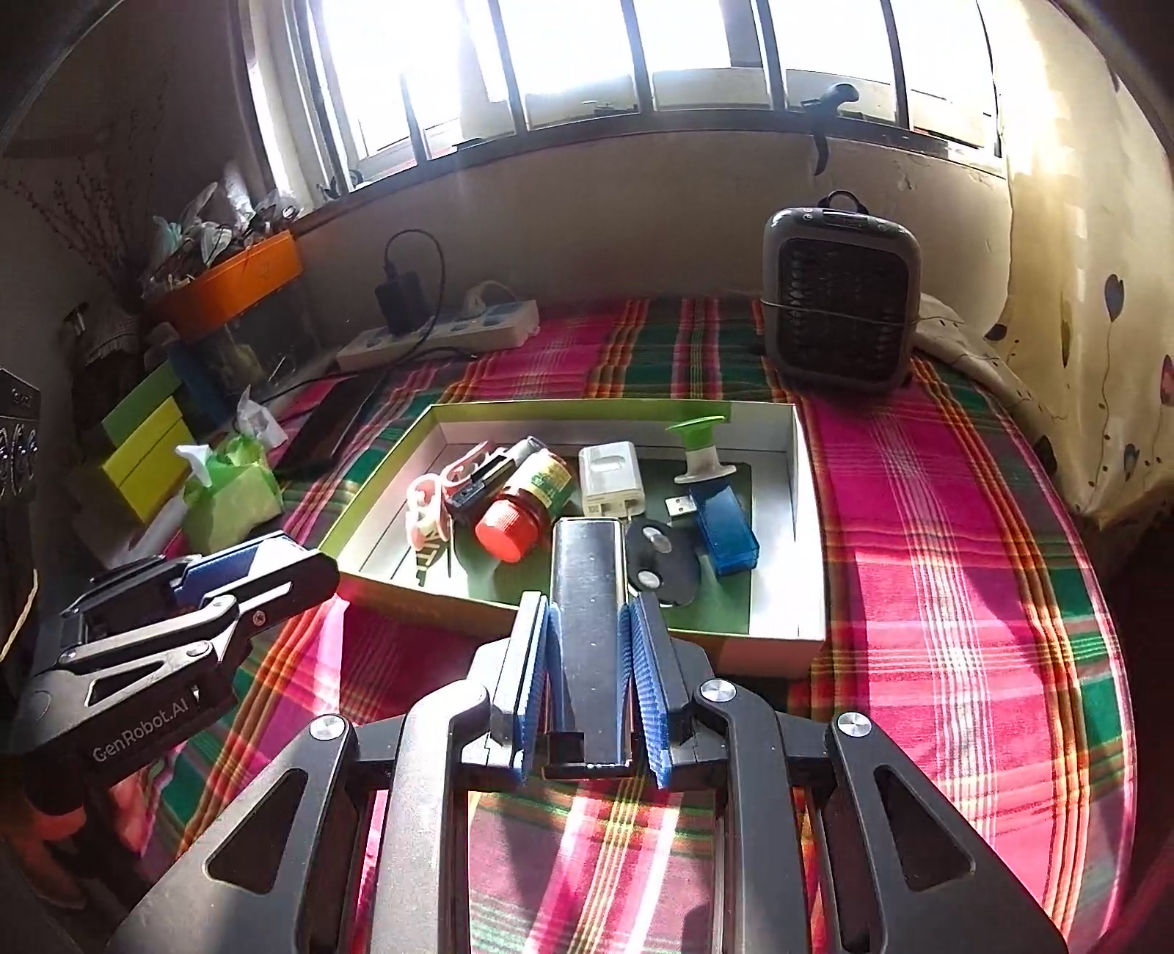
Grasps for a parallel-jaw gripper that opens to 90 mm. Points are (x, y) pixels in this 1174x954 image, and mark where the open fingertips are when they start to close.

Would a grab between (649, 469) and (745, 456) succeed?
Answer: Yes

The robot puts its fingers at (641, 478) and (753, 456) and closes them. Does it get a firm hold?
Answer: Yes

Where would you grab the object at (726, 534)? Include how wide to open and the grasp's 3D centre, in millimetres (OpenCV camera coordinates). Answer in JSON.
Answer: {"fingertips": [[648, 525], [758, 513]], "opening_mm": 57, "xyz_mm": [61, 14, 223]}

